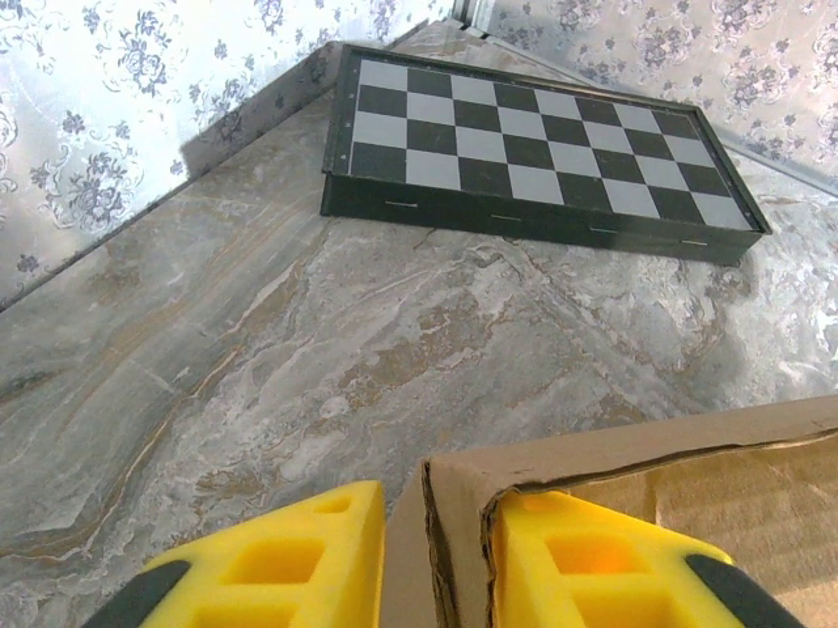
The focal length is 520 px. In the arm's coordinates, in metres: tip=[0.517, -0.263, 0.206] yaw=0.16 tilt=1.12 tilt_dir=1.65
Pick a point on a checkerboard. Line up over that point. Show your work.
Checkerboard: pixel (432, 127)
Spot straight below the gripper: (426, 520)
Error right in the image ≈ 0.024 m
Error up in the image ≈ 0.342 m
Image right, in the arm's axes = (cos(yaw), sin(yaw)) = (cos(0.16), sin(0.16)) = (0.987, 0.159)
Image up, in the arm's axes = (-sin(yaw), cos(yaw)) = (-0.159, 0.987)
Move = error right · image right + error up · image up = 0.024 · (0.987, 0.159) + 0.342 · (-0.159, 0.987) = (-0.031, 0.341) m
New position = tip + move = (0.517, -0.263) + (-0.031, 0.341) = (0.486, 0.078) m
Distance to move = √((-0.031)² + 0.341²) = 0.342 m
Lined up before the move (within 0.02 m)? 0.342 ≥ 0.02, so no
